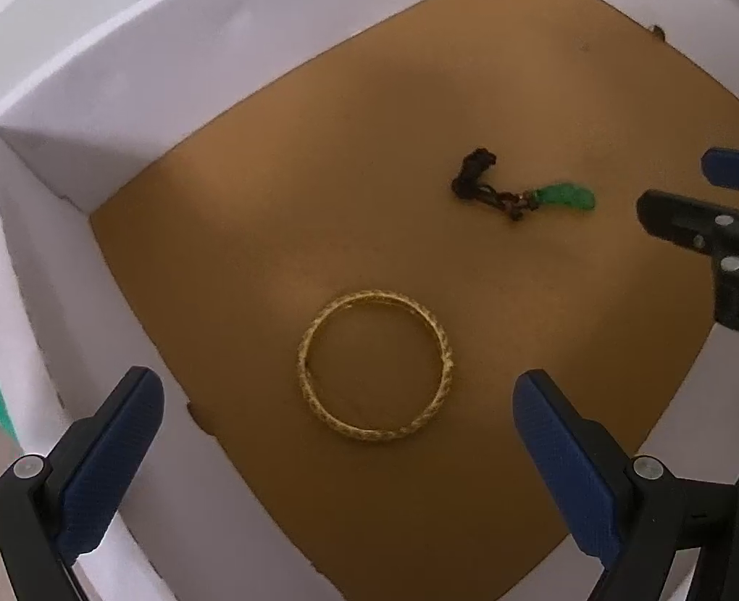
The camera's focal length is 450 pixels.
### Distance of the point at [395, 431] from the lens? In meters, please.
Roughly 0.190 meters.

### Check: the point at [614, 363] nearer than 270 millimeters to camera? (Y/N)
Y.

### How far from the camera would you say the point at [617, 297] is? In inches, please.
Roughly 8.2 inches from the viewpoint.

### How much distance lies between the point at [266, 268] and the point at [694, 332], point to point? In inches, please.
Best guess: 9.4 inches.

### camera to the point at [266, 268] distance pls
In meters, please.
The depth is 0.222 meters.

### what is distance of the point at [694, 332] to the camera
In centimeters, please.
20.0 centimeters or so.

